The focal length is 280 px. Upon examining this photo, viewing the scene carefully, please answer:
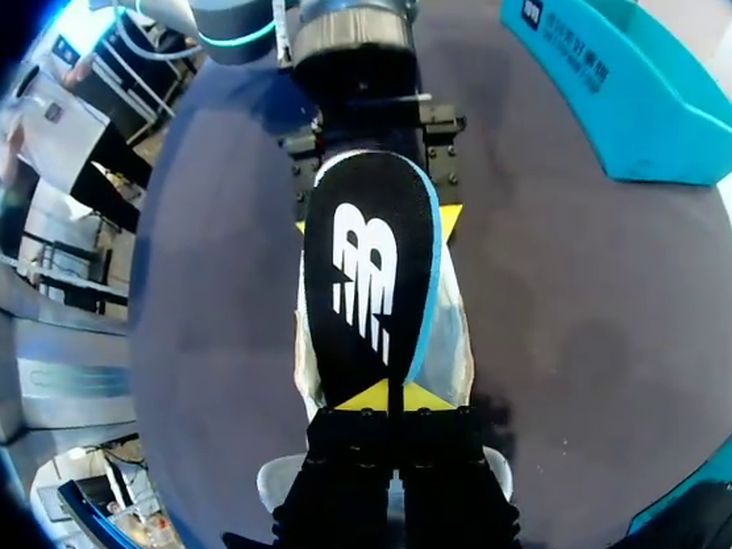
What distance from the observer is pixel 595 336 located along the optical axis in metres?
0.175

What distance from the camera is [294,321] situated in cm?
23.6

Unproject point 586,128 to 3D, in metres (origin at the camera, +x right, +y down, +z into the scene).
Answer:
(0.247, -0.173, 0.210)

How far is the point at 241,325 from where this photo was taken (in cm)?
24.8

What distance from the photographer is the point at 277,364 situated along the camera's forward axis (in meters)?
0.232

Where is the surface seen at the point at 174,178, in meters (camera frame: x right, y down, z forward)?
(-0.299, -0.146, 0.333)

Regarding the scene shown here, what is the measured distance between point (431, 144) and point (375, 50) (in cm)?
8.7

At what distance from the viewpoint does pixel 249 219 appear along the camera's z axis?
27.3 centimetres

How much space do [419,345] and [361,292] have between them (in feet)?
0.101

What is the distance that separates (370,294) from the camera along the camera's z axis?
0.109 meters

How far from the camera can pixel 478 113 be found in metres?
0.246

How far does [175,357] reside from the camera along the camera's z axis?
0.856 feet

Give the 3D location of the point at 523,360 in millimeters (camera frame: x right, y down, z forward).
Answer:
(124, 69, 188)

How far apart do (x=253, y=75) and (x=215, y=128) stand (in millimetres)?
121

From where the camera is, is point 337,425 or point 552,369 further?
point 552,369

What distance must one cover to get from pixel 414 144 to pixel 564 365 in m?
0.248

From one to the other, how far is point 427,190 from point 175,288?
316 millimetres

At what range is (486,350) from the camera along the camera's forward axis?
0.197 metres

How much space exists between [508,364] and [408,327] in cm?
13.8

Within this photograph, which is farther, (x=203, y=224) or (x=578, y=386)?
(x=203, y=224)

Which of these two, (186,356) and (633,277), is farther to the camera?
(186,356)

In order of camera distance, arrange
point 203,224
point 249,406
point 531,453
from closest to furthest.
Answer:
1. point 531,453
2. point 249,406
3. point 203,224

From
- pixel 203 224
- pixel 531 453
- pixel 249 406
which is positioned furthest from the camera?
pixel 203 224
